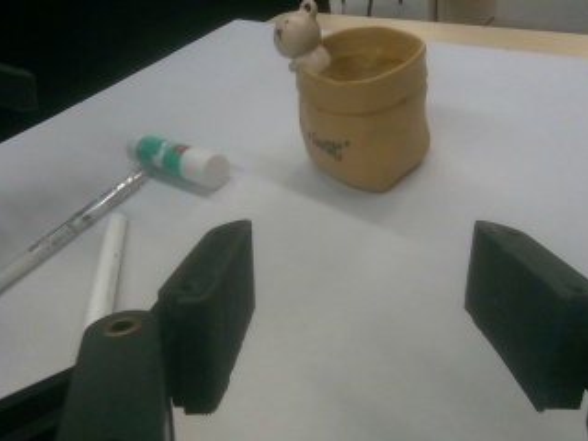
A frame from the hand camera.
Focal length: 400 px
The estimated depth of pixel column 135, row 114 from the camera is 17 inches.
The estimated depth of pixel column 407, row 140 from the camera is 9 inches.
The estimated depth of pixel column 92, row 214 from the camera is 12 inches.
The estimated depth of pixel column 440, row 89 from the camera is 13 inches.
